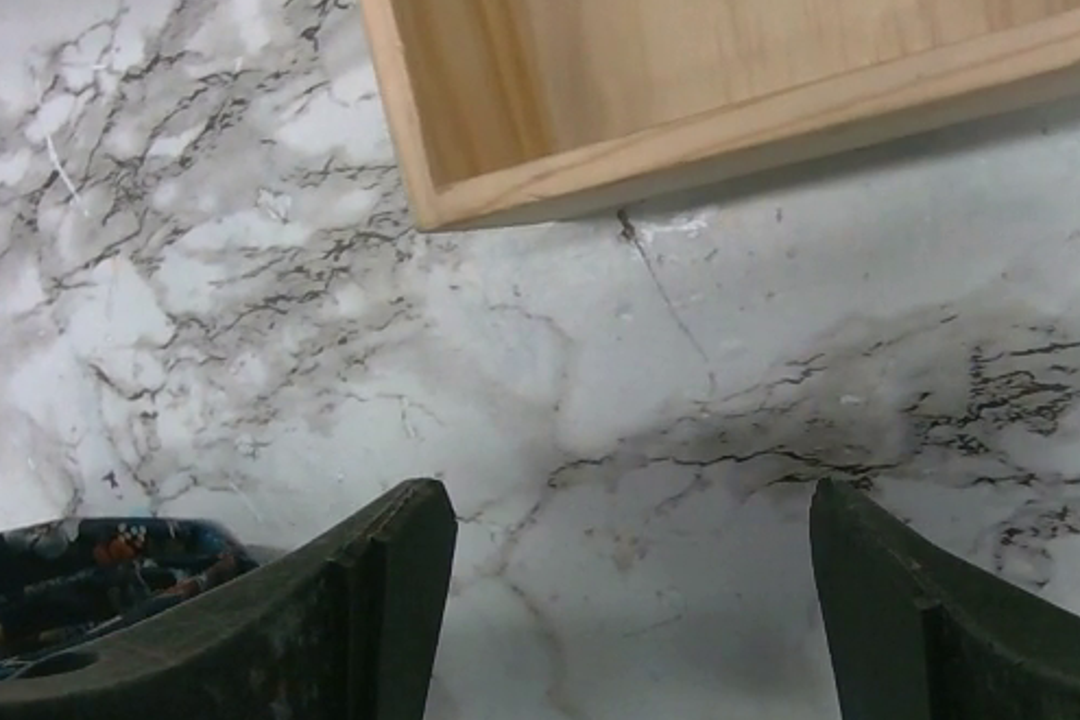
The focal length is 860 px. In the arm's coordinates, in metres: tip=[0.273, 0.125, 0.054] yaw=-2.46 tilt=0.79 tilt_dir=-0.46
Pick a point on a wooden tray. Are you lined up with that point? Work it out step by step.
Wooden tray: at (601, 33)
Going straight down, the gripper lands at: (706, 451)
Gap right in the picture ≈ -0.019 m
Gap up in the picture ≈ 0.086 m
Picture right, in the arm's axes = (cos(yaw), sin(yaw)) = (cos(-2.46), sin(-2.46)) = (-0.777, -0.630)
Picture up, in the arm's axes = (-sin(yaw), cos(yaw)) = (0.630, -0.777)
Move = gap right × picture right + gap up × picture up = -0.019 × (-0.777, -0.630) + 0.086 × (0.630, -0.777) = (0.069, -0.055) m
Target = tip + move = (0.273, 0.125) + (0.069, -0.055) = (0.342, 0.070) m
Distance to move = √(0.069² + (-0.055)²) = 0.088 m
Lined up (within 0.02 m)? 0.088 ≥ 0.02, so no
